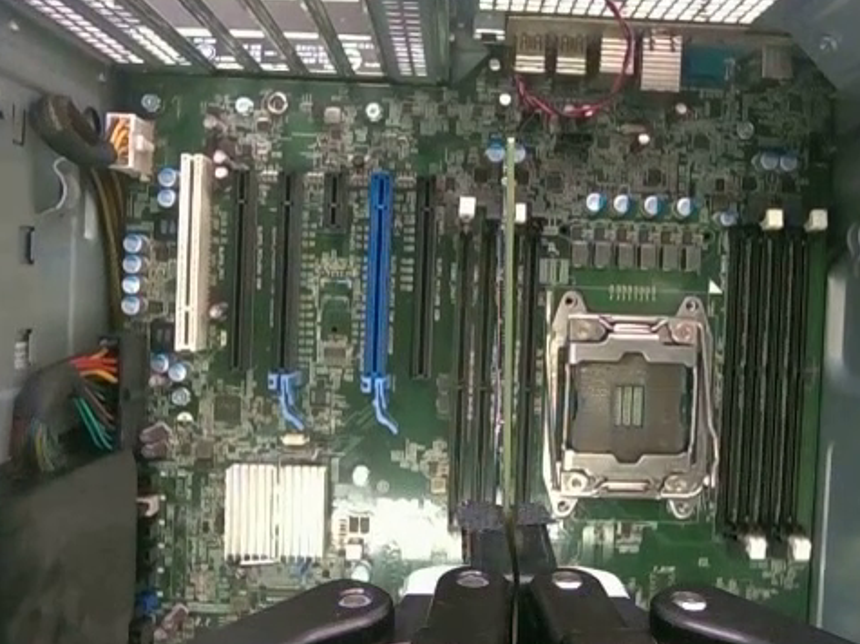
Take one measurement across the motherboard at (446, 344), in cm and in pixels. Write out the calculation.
Actual span ≈ 30.5 cm
Edge pixels: (153, 358), (819, 328)
Apparent span = √((819 - 153)² + (358 - 328)²) = 667 px
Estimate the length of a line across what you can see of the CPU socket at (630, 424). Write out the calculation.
Actual span ≈ 8.4 cm
Edge pixels: (630, 315), (630, 498)
Apparent span = 498 - 315 = 183 px
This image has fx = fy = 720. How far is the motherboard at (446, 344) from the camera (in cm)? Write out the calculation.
Distance from the camera = focal length · actual span / apparent span = 720 · 30.5 / 667 = 32.9 cm
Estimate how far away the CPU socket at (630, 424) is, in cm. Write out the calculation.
Distance from the camera = focal length · actual span / apparent span = 720 · 8.4 / 183 = 33.0 cm
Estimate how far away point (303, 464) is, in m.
0.325
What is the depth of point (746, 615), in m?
0.097
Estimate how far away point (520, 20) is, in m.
0.293
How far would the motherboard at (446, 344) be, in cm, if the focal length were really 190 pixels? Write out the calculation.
Distance from the camera = focal length · actual span / apparent span = 190 · 30.5 / 667 = 8.7 cm
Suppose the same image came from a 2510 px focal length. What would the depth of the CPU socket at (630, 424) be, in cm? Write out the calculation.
Distance from the camera = focal length · actual span / apparent span = 2510 · 8.4 / 183 = 115.2 cm
